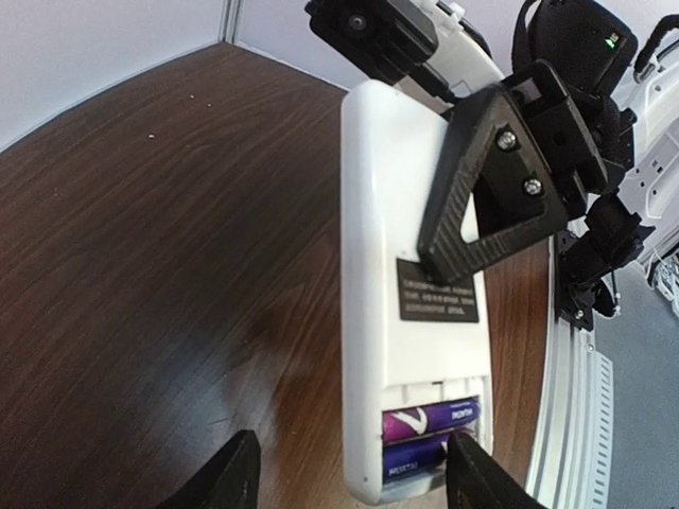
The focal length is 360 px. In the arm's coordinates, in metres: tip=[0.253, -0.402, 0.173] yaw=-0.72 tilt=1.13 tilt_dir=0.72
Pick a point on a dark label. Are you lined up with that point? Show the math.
Dark label: pixel (425, 301)
Spot straight below the gripper: (352, 450)
Offset right in the image: about 0.013 m
Offset up in the image: about 0.037 m
Image right, in the arm's axes = (cos(yaw), sin(yaw)) = (cos(-0.72), sin(-0.72)) = (0.752, -0.659)
Image up, in the arm's axes = (-sin(yaw), cos(yaw)) = (0.659, 0.752)
Move = offset right * image right + offset up * image up = 0.013 * (0.752, -0.659) + 0.037 * (0.659, 0.752) = (0.034, 0.019) m
Goal = tip + move = (0.253, -0.402) + (0.034, 0.019) = (0.287, -0.383) m
Distance to move = sqrt(0.034^2 + 0.019^2) = 0.039 m
Lined up (within 0.02 m)? 0.039 >= 0.02, so no
